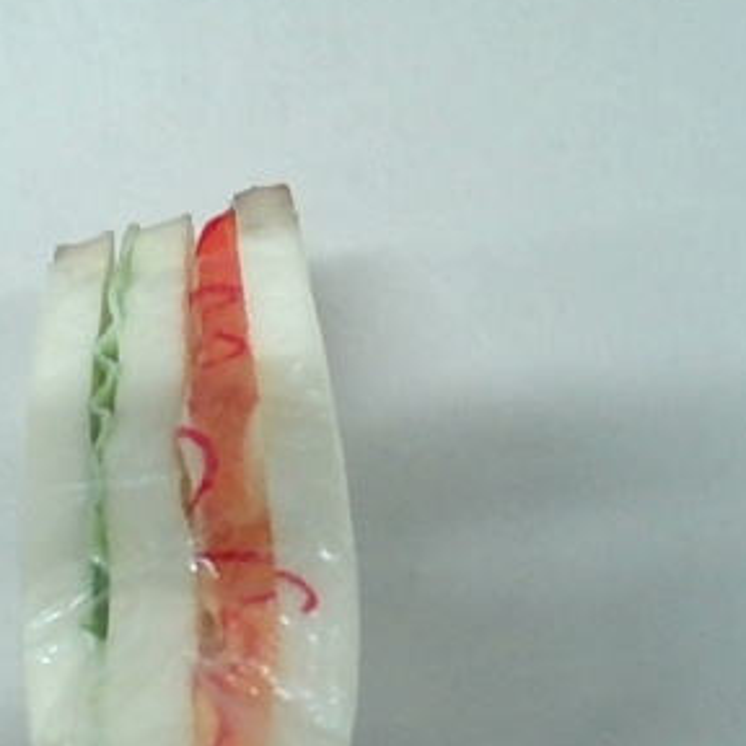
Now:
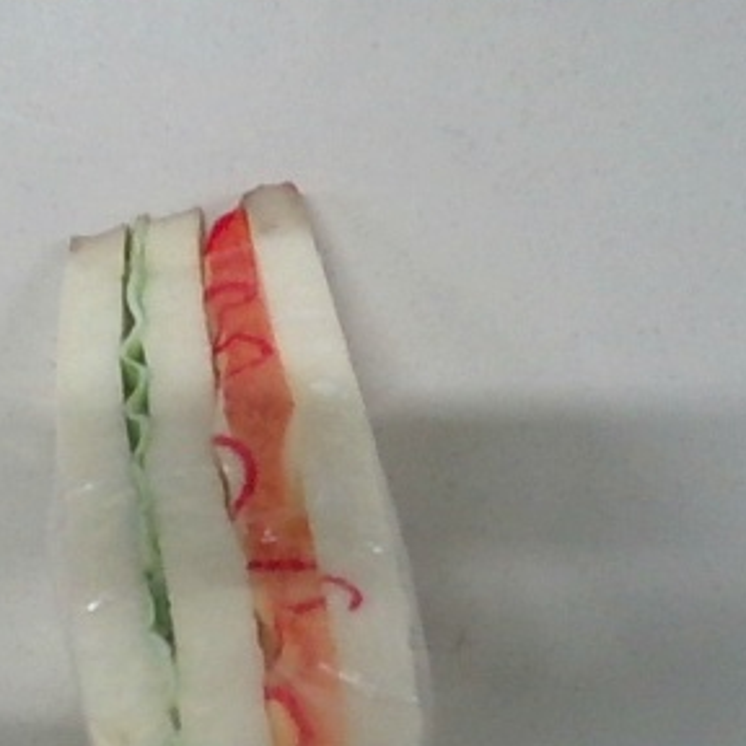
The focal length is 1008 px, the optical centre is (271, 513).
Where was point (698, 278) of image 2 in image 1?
[564, 273]
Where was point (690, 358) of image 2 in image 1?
[567, 336]
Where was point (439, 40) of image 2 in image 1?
[339, 115]
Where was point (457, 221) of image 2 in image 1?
[370, 251]
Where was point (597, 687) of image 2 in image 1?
[529, 605]
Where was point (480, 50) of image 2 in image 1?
[372, 119]
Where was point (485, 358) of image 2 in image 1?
[406, 355]
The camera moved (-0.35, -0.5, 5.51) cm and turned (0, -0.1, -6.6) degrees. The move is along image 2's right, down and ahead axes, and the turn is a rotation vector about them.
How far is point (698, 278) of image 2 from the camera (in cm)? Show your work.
Match in image 1: (564, 273)
Lens distortion: small
Without the rotation = (564, 273) rotated by (0, 0.1, 6.6) degrees = (592, 308)
Shift in x = 592 - 698 = -106 px
Pixels from centre = 592 - 271 = 321 px
Depth = (focal length · move right - pixels from centre · move ahead) / shift = (1008 · (-0.35) - 321 · 5.51) / (-106) = (-352.8 - 1768.71) / (-106) = -2121.51 / (-106) = 20.0 cm
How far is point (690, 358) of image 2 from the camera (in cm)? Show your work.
Match in image 1: (567, 336)
Lens distortion: small
Without the rotation = (567, 336) rotated by (0, 0.1, 6.6) degrees = (587, 371)
Shift in x = 587 - 690 = -103 px
Pixels from centre = 587 - 271 = 316 px
Depth = (focal length · move right - pixels from centre · move ahead) / shift = (1008 · (-0.35) - 316 · 5.51) / (-103) = (-352.8 - 1741.16) / (-103) = -2093.96 / (-103) = 20.3 cm
